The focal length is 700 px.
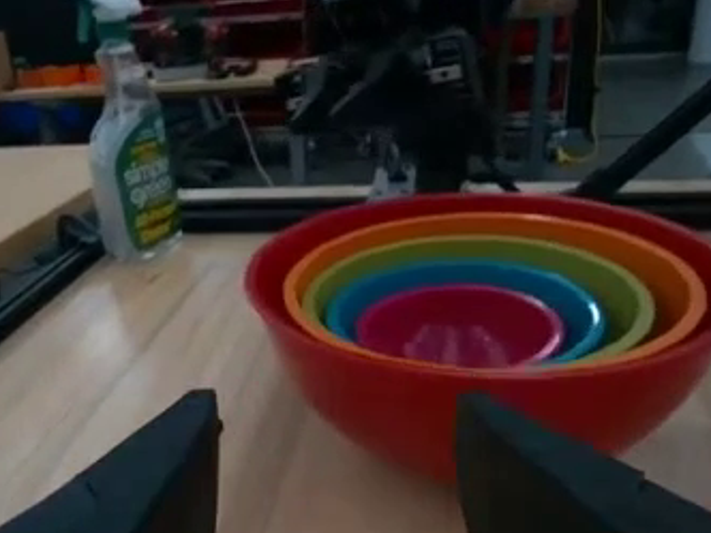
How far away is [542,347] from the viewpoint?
0.402 metres

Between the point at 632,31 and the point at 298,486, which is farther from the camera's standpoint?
the point at 632,31

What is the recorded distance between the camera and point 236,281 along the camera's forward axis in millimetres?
661

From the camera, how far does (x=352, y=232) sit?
485 millimetres

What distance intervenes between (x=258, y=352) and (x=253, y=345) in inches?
0.52

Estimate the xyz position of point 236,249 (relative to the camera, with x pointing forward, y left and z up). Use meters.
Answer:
(0.744, 0.130, 0.018)

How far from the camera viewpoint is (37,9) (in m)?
4.426

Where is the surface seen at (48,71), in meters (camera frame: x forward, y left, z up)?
(3.014, 1.373, 0.869)

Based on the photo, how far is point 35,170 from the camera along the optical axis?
3.171 ft

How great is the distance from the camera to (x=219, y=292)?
64.0cm

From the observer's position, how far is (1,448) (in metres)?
0.420

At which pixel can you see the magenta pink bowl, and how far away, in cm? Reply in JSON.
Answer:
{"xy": [461, 322], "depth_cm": 44.8}

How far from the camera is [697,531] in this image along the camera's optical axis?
0.218ft

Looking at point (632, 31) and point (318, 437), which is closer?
point (318, 437)

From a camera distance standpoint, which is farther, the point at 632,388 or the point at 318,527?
the point at 318,527

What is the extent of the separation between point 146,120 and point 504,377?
0.540 meters

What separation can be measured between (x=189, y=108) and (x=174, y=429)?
3699 millimetres

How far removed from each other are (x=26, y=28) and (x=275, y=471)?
192.71 inches
